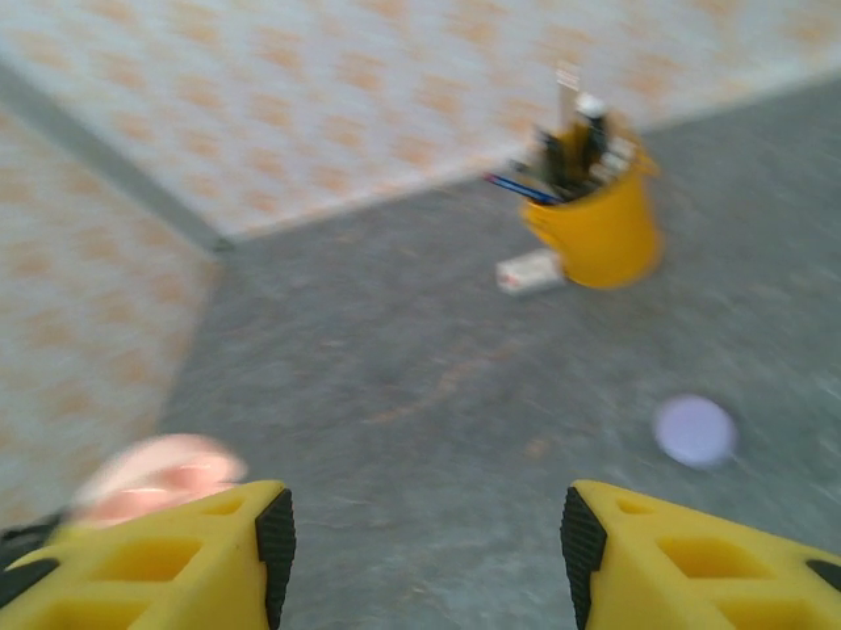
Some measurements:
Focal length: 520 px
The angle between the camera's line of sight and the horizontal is 46°.
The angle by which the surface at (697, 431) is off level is 2°.
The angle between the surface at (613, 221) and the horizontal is 89°.
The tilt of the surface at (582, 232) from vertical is 2°.
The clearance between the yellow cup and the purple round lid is 12.3cm.
